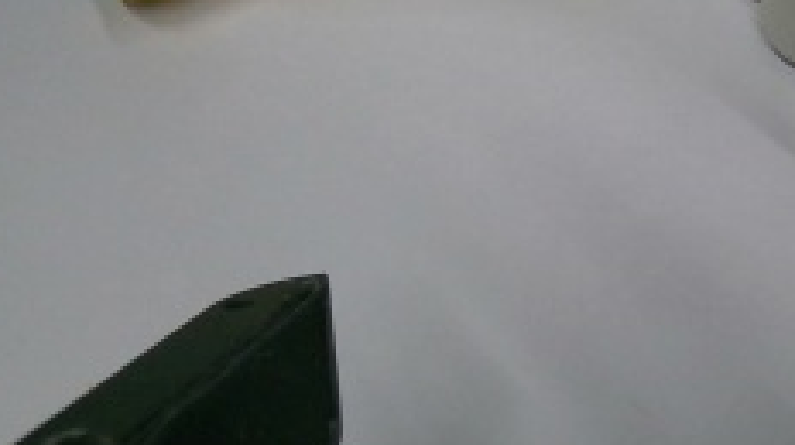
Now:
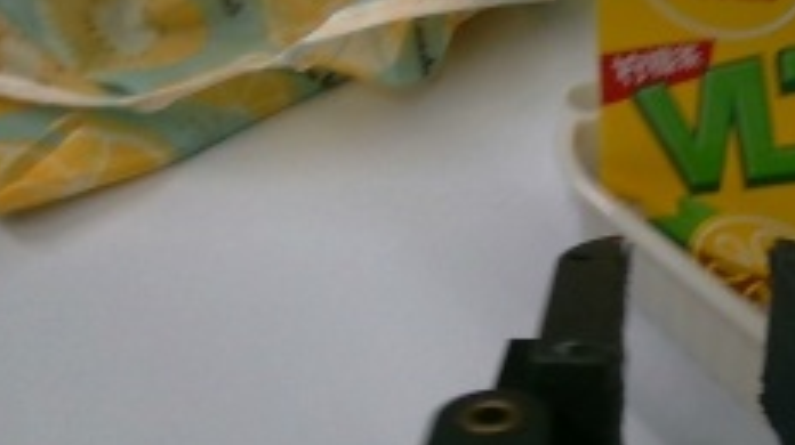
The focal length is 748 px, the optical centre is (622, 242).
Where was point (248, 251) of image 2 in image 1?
[393, 36]
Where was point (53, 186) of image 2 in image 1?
out of view
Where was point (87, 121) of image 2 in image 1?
out of view
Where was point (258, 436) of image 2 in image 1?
[423, 205]
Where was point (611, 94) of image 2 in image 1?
out of view
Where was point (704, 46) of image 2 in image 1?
out of view
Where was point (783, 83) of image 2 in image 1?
out of view
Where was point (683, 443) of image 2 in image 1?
out of view
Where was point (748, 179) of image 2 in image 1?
out of view
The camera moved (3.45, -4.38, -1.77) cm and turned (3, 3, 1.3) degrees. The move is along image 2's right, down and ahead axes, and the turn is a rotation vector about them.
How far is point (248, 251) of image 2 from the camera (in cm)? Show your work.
In image 1: (393, 36)
Lens distortion: small
Without the rotation = (393, 36) rotated by (-3, -3, -1.3) degrees = (348, 80)
Disparity in y = 80 − 251 = -171 px
Pixels from centre = 80 − 242 = -162 px
Depth = (focal length × move down − pixels from centre × move ahead) / disparity = (748 × (-4.38) − (-162) × (-1.77)) / (-171) = (-3276.24 − 286.74) / (-171) = -3562.98 / (-171) = 20.8 cm
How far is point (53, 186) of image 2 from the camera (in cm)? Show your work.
In image 1: out of view, so can't triangulate
Depth ≈ 20.5 cm
